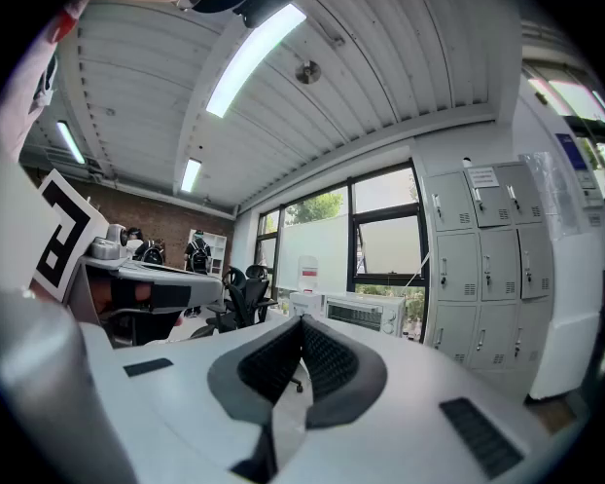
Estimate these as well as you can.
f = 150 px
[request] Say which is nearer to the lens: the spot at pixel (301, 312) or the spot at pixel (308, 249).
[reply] The spot at pixel (301, 312).
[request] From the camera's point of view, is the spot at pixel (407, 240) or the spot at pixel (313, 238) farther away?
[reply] The spot at pixel (313, 238).
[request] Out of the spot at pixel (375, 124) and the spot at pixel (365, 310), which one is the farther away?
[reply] The spot at pixel (375, 124).
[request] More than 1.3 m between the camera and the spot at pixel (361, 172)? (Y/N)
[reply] Y.
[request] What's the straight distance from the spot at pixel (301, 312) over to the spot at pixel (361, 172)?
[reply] 2.09 m.
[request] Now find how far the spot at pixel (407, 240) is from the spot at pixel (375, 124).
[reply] 1.50 m.
